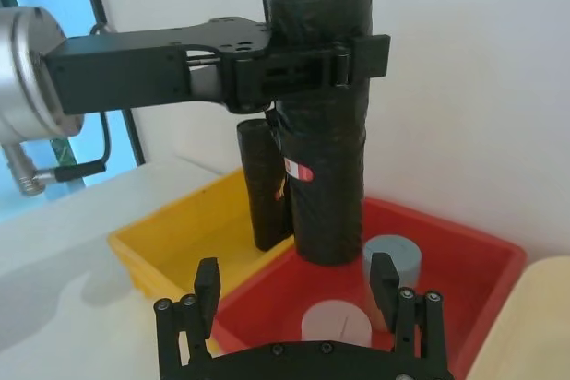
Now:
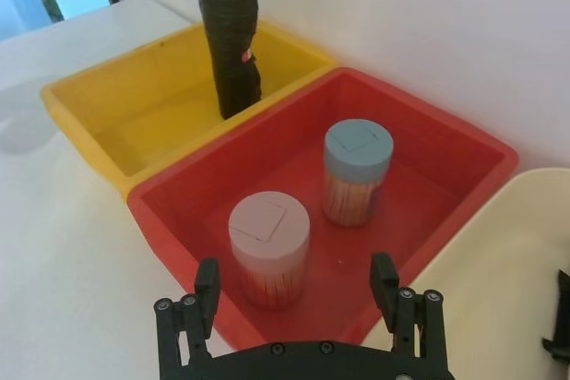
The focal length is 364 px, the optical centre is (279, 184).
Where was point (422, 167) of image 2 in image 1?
[444, 272]
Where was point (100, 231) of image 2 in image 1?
hidden
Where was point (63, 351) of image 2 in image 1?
out of view
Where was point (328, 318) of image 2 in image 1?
out of view
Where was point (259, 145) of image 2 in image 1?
[302, 266]
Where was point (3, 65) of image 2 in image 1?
[55, 221]
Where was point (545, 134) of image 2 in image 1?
[539, 231]
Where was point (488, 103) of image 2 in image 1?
[485, 212]
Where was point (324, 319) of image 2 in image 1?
out of view
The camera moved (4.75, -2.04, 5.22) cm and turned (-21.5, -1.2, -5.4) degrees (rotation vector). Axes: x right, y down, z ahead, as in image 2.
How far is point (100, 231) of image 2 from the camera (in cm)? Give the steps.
Same point in image 1: hidden, so can't triangulate
Depth ≈ 33.0 cm
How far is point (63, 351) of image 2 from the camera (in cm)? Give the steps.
Same point in image 1: out of view, so can't triangulate
Depth ≈ 27.2 cm
